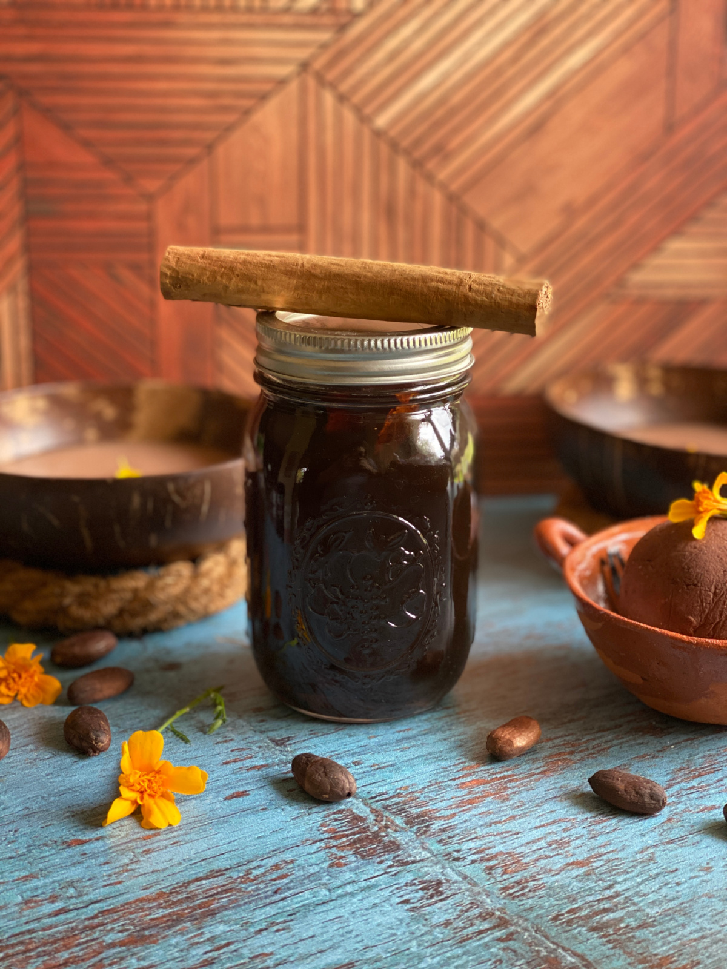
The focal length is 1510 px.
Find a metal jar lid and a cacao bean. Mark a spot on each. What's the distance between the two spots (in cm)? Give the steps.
Metal jar lid: at (358, 351), depth ≈ 47.4 cm
Cacao bean: at (628, 791), depth ≈ 47.5 cm
Gap across the image ≈ 16.3 cm
Depth gap = 47.5 − 47.4 = 0.1 cm
Total distance = √(gap across the image² + depth gap²) = √(16.3² + 0.1²) = 16.3 cm
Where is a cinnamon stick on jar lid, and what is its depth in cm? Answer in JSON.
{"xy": [355, 289], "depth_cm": 49.3}
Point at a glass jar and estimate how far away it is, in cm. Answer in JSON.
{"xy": [361, 516], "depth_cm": 48.9}
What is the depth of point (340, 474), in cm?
48.6
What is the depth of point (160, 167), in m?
0.694
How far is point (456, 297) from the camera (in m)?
0.488
